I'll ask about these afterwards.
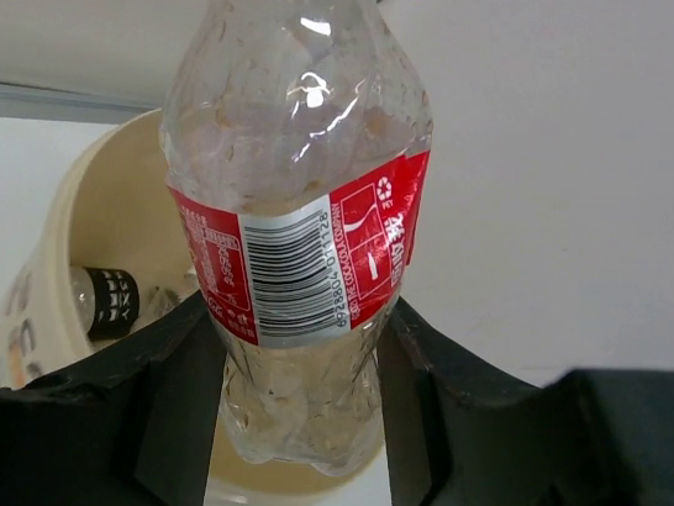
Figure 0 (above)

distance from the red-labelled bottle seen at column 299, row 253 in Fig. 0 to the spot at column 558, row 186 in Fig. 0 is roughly 49.5 cm
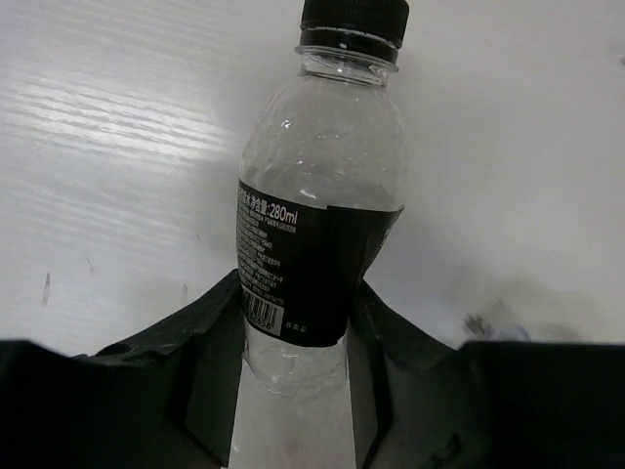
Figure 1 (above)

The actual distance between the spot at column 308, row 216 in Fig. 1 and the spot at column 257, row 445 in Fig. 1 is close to 17.8 cm.
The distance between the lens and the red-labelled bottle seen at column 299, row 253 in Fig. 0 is 9.4 cm.
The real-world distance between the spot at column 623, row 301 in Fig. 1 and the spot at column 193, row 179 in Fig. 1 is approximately 26.6 cm.
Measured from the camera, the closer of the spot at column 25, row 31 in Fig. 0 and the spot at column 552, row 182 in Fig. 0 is the spot at column 25, row 31 in Fig. 0.
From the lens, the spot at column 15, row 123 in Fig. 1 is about 16.1 cm away.
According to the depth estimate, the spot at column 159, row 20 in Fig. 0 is 50.0 cm from the camera.
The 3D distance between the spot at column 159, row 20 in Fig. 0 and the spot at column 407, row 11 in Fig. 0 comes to 29.4 cm.
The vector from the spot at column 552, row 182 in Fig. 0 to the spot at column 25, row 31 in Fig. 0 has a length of 54.7 cm.
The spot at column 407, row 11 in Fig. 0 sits 59.1 cm from the camera.
